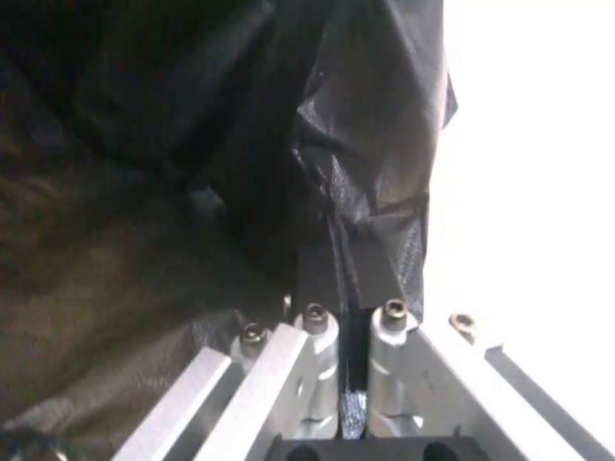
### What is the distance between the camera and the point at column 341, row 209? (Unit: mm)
131 millimetres

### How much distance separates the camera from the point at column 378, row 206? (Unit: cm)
13.3 centimetres

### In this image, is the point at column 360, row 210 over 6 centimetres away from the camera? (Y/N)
Y

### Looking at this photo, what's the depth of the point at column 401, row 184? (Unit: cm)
13.3 centimetres

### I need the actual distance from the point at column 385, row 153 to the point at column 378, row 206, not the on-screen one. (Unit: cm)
1.7 centimetres

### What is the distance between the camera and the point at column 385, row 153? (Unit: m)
0.132 metres

